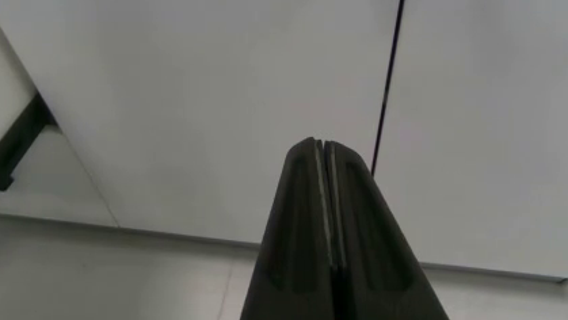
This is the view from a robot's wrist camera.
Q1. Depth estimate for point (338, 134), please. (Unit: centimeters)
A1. around 52.8 centimeters

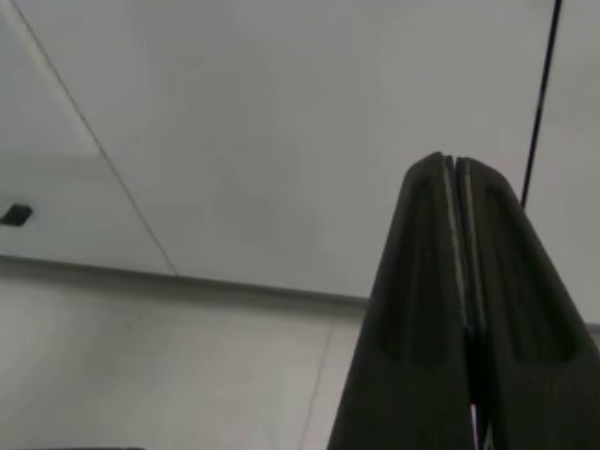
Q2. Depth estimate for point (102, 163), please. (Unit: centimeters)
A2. around 63.4 centimeters

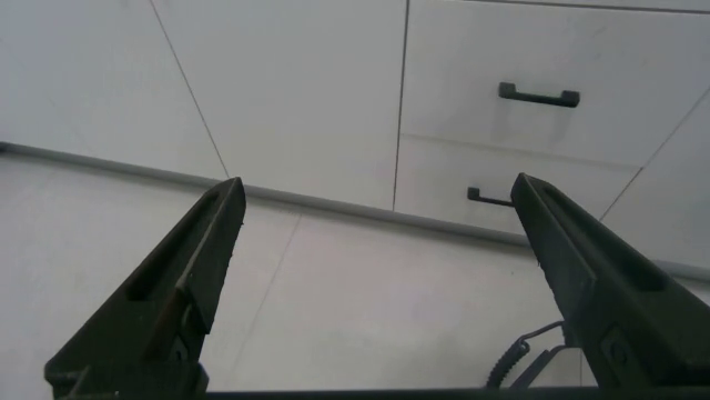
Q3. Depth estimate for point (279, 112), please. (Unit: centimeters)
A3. around 64.3 centimeters

